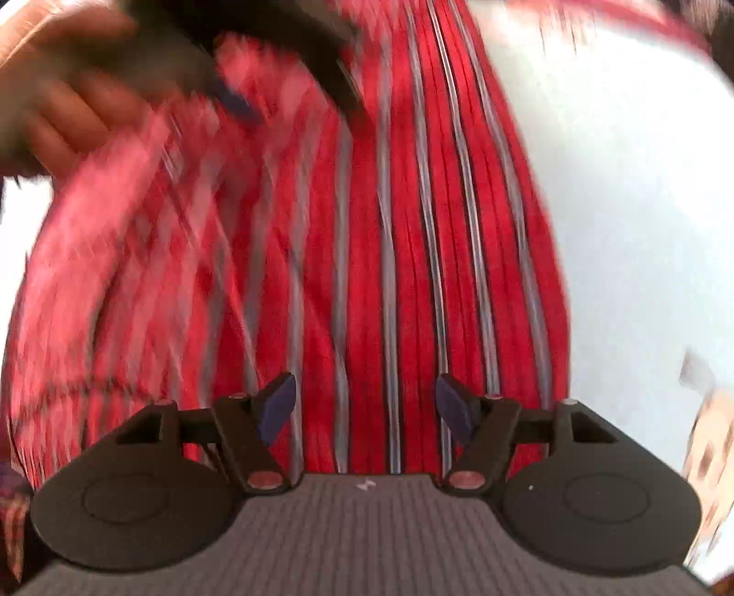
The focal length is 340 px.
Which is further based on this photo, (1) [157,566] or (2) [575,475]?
(2) [575,475]

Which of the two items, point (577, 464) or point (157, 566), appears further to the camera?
point (577, 464)

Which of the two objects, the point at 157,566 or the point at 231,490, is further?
the point at 231,490

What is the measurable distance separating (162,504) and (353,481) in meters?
0.04

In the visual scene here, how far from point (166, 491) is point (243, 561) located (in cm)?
2.3

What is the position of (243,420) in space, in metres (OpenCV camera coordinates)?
(-0.033, 0.028, 0.080)

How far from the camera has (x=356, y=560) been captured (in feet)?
0.13

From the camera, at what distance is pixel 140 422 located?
7.2cm

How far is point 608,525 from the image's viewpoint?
3.8 cm

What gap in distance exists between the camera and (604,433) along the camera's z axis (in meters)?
0.07

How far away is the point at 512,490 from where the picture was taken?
2.05 inches

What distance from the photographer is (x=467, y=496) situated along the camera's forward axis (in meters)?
0.05

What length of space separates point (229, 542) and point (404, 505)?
30mm

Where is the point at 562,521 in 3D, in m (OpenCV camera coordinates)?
(0.032, 0.035, 0.042)

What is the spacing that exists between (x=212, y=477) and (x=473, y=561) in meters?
0.05

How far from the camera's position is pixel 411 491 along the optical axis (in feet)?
0.18

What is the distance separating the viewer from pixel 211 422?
0.08 metres

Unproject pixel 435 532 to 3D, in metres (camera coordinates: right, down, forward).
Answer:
(0.010, 0.035, 0.045)

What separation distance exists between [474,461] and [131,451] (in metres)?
0.07

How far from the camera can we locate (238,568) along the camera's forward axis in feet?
0.12
